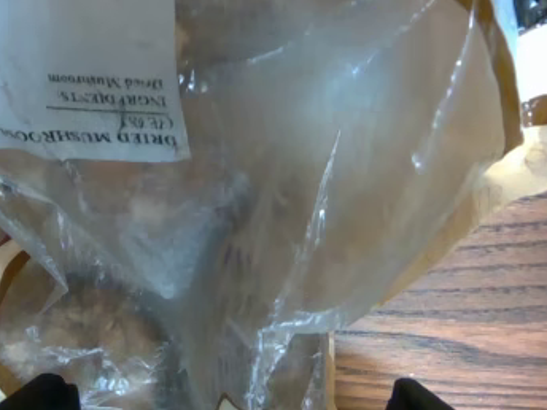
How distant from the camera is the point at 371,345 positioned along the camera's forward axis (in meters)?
0.154

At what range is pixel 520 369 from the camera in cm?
15.7

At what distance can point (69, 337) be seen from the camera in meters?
0.120

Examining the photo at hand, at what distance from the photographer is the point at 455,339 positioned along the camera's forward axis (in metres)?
0.153

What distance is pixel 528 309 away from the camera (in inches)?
5.86

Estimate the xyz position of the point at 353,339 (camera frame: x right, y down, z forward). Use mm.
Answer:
(23, 39, 153)

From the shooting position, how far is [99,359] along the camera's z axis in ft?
0.391

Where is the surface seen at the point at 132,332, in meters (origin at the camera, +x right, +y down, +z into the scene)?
(-0.033, 0.030, 0.119)

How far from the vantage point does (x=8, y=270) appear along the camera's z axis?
0.426 feet

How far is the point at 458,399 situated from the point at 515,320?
0.104ft

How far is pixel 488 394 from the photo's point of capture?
0.161 meters

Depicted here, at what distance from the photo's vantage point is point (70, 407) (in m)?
0.096

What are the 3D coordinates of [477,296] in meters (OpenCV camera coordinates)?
(0.056, 0.025, 0.147)
